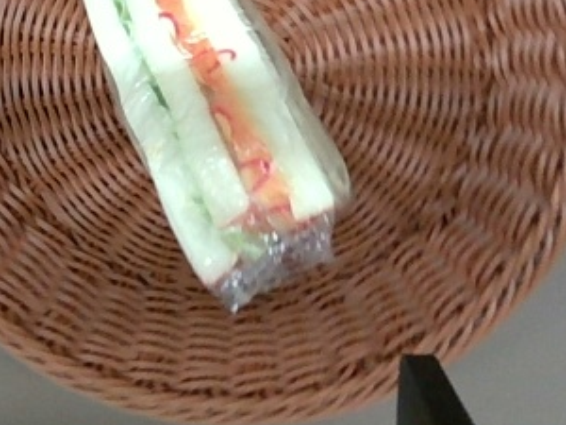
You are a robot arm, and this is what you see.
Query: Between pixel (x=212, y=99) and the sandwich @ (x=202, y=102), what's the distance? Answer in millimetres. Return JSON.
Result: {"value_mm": 3}
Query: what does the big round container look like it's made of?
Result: Brown woven wicker or rattan-style strands
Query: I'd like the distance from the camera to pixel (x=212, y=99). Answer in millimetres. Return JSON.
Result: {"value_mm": 225}
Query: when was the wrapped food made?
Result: The photo doesn't show when it was made, so I can't tell.
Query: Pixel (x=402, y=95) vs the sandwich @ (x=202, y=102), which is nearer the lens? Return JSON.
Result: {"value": "sandwich @ (x=202, y=102)"}
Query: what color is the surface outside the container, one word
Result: Gray
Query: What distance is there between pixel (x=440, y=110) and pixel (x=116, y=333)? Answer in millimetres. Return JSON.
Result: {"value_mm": 172}
